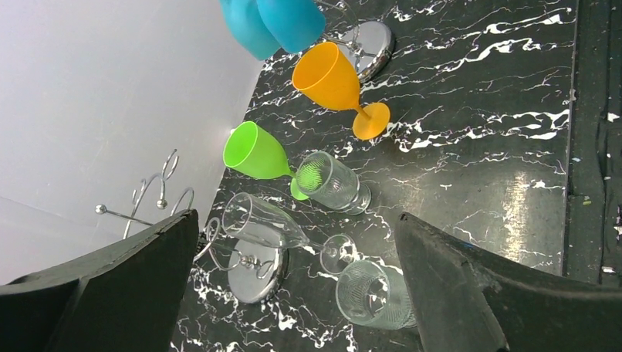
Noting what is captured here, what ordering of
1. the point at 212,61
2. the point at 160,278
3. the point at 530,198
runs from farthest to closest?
the point at 212,61 > the point at 530,198 > the point at 160,278

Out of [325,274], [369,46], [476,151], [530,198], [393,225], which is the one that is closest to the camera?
[530,198]

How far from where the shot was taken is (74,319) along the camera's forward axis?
0.07 metres

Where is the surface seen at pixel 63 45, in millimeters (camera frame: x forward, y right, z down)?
(611, -469, -248)

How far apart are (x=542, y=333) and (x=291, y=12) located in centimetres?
48.8

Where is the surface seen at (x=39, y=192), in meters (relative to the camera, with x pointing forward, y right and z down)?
(0.585, -0.494, 0.030)

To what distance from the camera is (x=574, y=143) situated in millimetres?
393

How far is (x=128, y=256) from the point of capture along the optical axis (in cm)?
9.0

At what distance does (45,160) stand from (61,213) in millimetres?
102

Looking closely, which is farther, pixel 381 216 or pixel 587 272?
pixel 381 216

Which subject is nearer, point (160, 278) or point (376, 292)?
point (160, 278)

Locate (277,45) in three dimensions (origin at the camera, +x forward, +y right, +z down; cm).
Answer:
(54.7, -5.5, -21.5)

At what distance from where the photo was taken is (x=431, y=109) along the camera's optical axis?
53.2 centimetres

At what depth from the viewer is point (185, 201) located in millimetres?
787

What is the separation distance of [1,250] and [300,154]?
1.823ft

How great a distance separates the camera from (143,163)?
720 millimetres

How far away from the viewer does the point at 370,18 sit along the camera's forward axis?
72.3 cm

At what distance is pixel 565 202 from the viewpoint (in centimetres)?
37.2

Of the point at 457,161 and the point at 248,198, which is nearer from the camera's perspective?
the point at 248,198

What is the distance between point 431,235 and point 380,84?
550mm

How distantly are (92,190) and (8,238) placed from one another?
0.496 feet

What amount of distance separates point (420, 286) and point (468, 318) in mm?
33

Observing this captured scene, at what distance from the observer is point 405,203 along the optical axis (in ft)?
1.62
